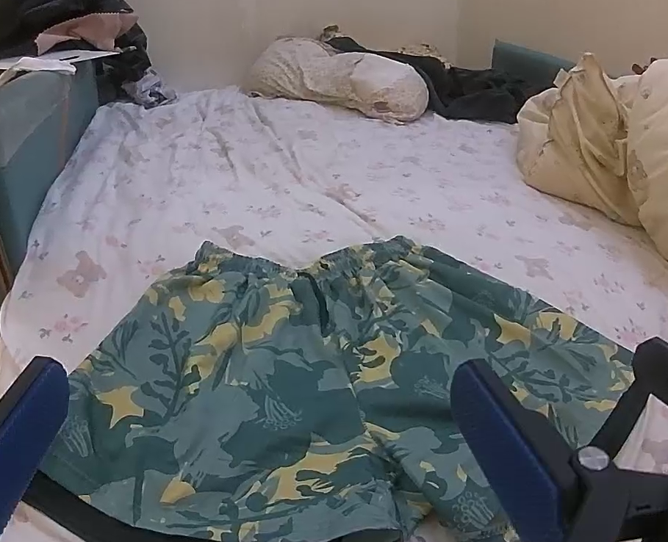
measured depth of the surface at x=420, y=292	51 centimetres
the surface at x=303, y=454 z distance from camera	33 centimetres
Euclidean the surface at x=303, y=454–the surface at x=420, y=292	24 centimetres
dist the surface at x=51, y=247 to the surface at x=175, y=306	19 centimetres
